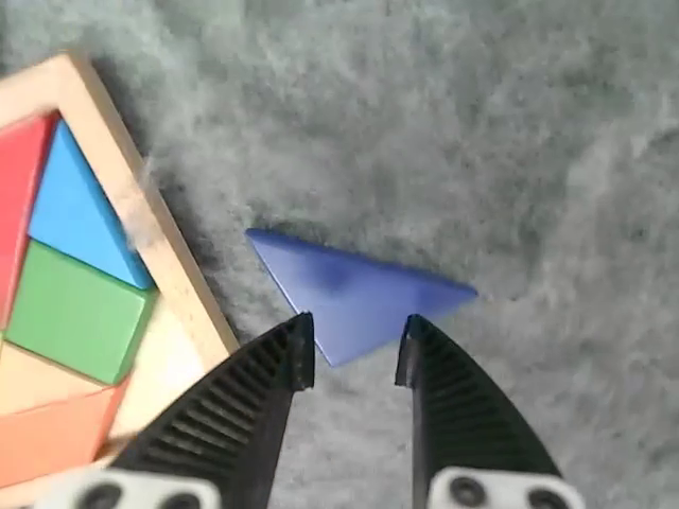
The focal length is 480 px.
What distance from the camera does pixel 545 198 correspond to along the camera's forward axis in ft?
0.435

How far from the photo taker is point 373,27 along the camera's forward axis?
0.120 meters

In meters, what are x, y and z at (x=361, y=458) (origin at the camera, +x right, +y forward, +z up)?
(0.009, 0.170, -0.074)

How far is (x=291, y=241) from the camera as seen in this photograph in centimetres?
13.9

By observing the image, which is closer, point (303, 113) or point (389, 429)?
point (303, 113)

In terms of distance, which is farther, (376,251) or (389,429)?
(389,429)

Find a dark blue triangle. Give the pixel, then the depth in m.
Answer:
[355,297], 0.141 m

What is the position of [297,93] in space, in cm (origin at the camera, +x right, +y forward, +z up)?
(-1.0, 12.7, 4.1)

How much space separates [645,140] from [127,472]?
0.138 meters

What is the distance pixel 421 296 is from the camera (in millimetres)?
140

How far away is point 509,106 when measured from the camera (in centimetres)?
12.5

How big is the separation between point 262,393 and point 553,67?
104 millimetres

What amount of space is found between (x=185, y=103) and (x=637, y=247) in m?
0.130

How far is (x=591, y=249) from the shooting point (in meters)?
0.136

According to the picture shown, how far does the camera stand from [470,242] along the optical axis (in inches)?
5.45

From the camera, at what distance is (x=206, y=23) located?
122 millimetres
